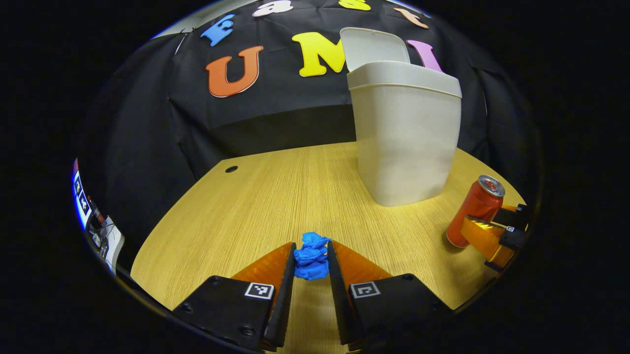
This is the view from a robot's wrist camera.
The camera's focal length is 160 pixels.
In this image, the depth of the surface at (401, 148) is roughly 20.8 cm.
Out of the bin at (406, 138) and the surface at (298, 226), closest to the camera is the bin at (406, 138).
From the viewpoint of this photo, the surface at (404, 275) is 6.5 cm away.
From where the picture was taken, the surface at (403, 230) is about 23.1 cm away.
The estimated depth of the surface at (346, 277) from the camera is 8.0 cm.
